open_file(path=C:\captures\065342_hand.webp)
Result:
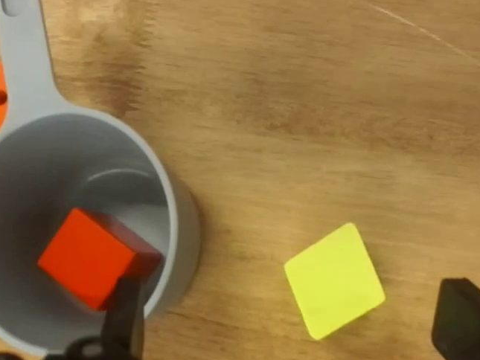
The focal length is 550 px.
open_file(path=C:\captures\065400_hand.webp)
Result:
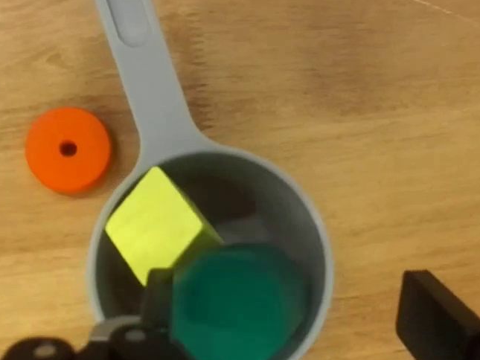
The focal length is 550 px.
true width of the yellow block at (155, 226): 0.030 meters
